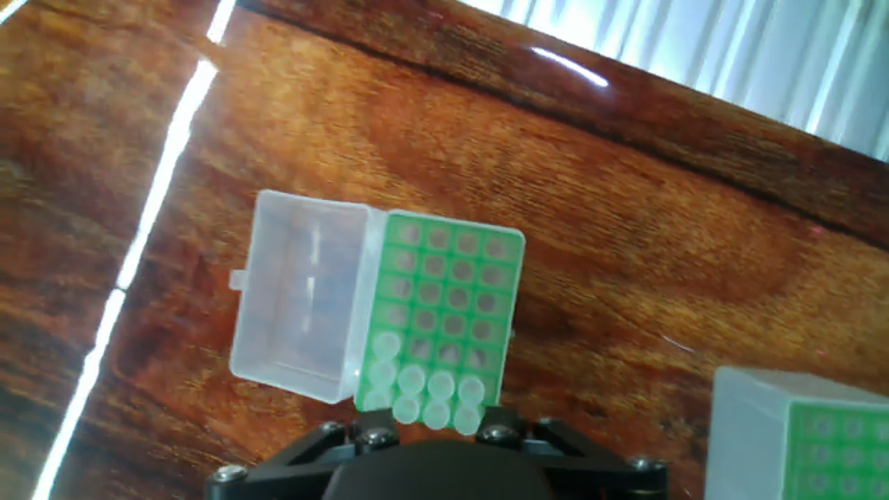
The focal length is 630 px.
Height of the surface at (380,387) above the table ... 141 mm
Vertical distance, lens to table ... 512 mm
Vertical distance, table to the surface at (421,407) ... 139 mm
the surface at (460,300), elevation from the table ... 136 mm
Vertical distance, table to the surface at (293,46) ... 0 mm
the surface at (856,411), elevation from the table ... 134 mm
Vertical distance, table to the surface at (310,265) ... 41 mm
